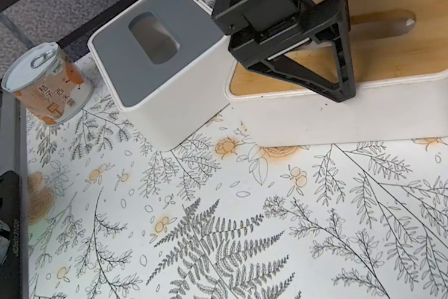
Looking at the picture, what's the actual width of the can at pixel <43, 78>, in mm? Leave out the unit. 96
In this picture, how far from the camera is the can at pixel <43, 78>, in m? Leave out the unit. 0.468
